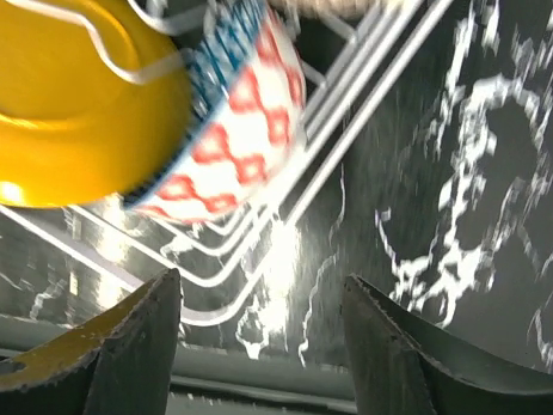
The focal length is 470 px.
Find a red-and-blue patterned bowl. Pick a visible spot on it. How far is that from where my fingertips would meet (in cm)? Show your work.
Where the fingertips would meet: pixel (257, 286), depth ≈ 14.9 cm
Red-and-blue patterned bowl: pixel (233, 111), depth ≈ 19.6 cm
Ahead = object depth − fingertip depth = 19.6 − 14.9 = 4.7 cm
Right of the fingertips ≈ -1.0 cm
Down from the fingertips ≈ -6.7 cm
Distance = √(ahead² + right² + down²) = √(4.7² + (-1.0)² + (-6.7)²) = 8.2 cm
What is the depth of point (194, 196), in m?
0.211
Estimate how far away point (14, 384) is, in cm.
6.5
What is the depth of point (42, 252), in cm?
33.4
